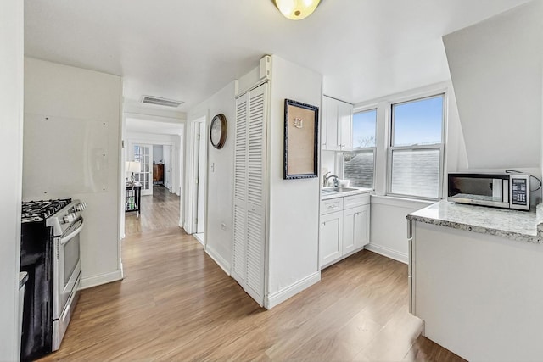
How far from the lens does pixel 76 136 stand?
7.45ft

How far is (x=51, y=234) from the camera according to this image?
5.07ft

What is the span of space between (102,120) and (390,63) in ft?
9.69

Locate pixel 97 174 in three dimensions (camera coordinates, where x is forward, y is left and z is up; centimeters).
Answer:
(239, 182, 7)

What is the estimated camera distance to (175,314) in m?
1.96

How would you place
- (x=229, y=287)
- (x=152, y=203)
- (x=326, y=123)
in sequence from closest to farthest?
1. (x=229, y=287)
2. (x=326, y=123)
3. (x=152, y=203)

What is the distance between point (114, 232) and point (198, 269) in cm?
102

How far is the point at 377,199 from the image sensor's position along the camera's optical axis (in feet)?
10.8

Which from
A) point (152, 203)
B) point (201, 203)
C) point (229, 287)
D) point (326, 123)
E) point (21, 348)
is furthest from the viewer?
point (152, 203)

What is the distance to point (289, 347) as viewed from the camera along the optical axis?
5.30 ft

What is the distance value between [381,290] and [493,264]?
1.15 metres

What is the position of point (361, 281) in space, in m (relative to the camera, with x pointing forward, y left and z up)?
(2.51, -0.99, -1.10)

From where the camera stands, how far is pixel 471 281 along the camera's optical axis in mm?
1464

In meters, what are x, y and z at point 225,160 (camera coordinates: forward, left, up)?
(2.83, 0.57, 0.25)

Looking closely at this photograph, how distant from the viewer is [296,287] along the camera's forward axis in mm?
2268

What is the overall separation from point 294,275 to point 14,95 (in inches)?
87.8

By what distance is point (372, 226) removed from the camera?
3359 mm

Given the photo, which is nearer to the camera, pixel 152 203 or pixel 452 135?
pixel 452 135

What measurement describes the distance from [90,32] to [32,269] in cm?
170

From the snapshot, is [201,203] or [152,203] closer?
[201,203]

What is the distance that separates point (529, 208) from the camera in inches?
70.7

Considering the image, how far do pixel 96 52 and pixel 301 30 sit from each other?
1.77m
